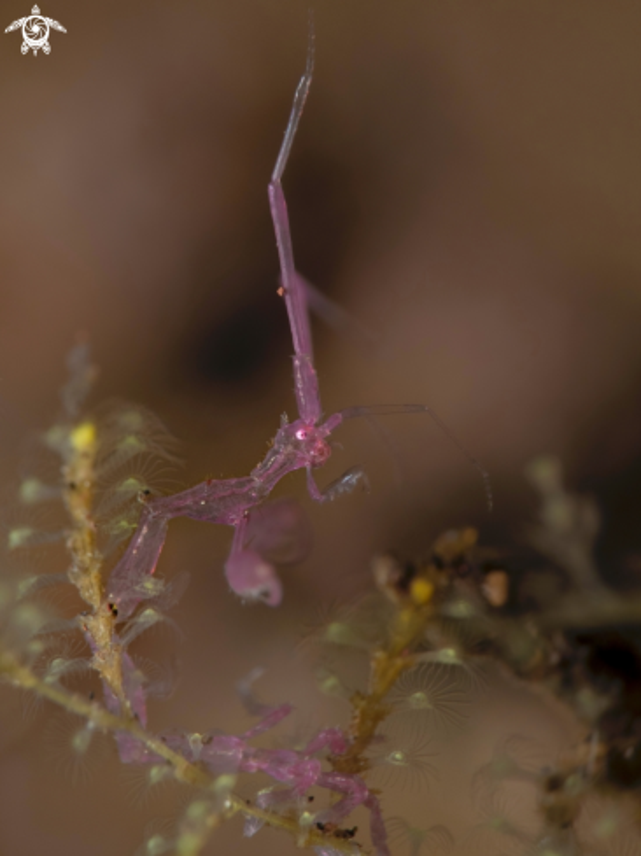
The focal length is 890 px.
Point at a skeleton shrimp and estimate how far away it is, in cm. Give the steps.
Position in the image: (286, 440)
Opposite edges: (128, 613), (312, 30)
Apparent span = √((312 - 128)² + (613 - 30)²) = 611 px
True span ≈ 1.2 cm
Distance from the camera = focal length · true span / apparent span = 890 · 1.2 / 611 = 1.7 cm
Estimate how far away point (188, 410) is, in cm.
2.0
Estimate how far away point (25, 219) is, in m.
0.020
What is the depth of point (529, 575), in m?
0.016
